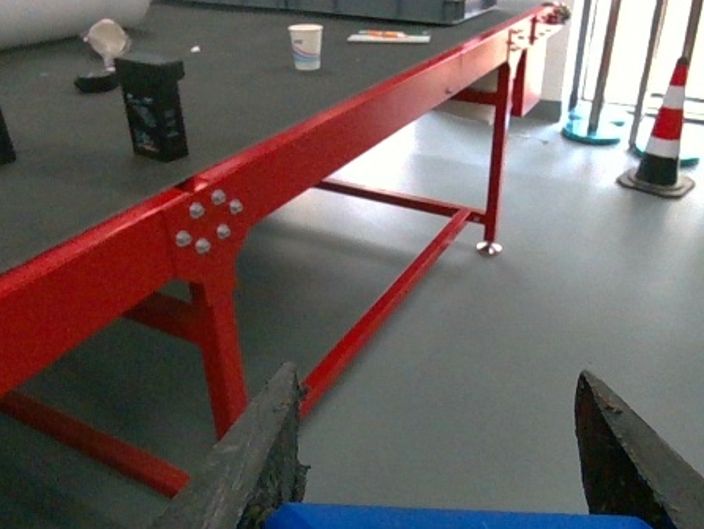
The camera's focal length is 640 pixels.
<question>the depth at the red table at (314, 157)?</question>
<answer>99.9 cm</answer>
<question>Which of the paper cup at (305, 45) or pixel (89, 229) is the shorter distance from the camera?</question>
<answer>pixel (89, 229)</answer>
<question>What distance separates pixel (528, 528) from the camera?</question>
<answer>6.7 cm</answer>
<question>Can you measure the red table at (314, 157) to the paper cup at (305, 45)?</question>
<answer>41.8 cm</answer>
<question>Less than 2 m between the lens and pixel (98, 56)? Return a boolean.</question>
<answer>true</answer>
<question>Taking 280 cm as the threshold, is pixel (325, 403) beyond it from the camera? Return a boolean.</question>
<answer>false</answer>
